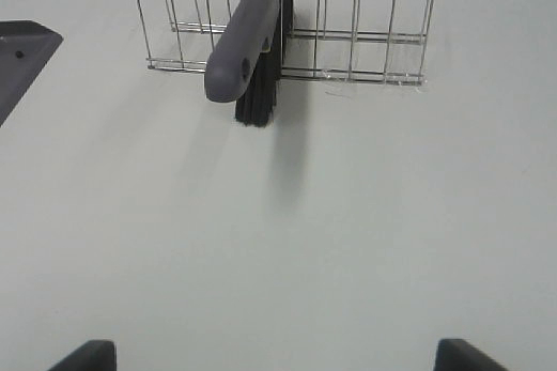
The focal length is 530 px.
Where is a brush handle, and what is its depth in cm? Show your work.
Position in the image: (248, 34)
Opposite edges: (221, 37), (258, 57)
Apparent size = √((258 − 221)² + (57 − 37)²) = 42 px
Real size ≈ 3.0 cm
Depth = focal length × real size / apparent size = 530 × 3.0 / 42 = 37.9 cm
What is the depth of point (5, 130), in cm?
53.4
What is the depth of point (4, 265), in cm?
43.2
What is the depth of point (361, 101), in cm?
55.1
